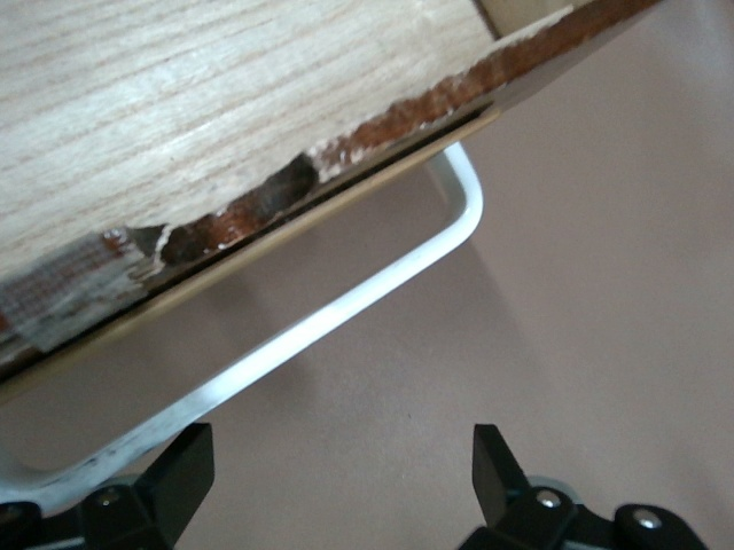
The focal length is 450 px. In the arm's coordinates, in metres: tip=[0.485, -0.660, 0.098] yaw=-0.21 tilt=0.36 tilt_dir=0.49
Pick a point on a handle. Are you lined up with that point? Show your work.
Handle: at (344, 316)
Where the gripper would land: (305, 408)
Error right in the image: about -0.006 m (measured in the arm's xy plane; from this camera angle, the point appears right of the landing spot)
Error up in the image: about 0.047 m
Image right, in the arm's axes = (cos(yaw), sin(yaw)) = (cos(-0.21), sin(-0.21)) = (0.978, -0.208)
Image up, in the arm's axes = (-sin(yaw), cos(yaw)) = (0.208, 0.978)
Move = error right * image right + error up * image up = -0.006 * (0.978, -0.208) + 0.047 * (0.208, 0.978) = (0.004, 0.047) m
Goal = tip + move = (0.485, -0.660) + (0.004, 0.047) = (0.489, -0.613) m
Distance to move = sqrt(0.004^2 + 0.047^2) = 0.047 m
Lined up (within 0.02 m)? 0.047 >= 0.02, so no
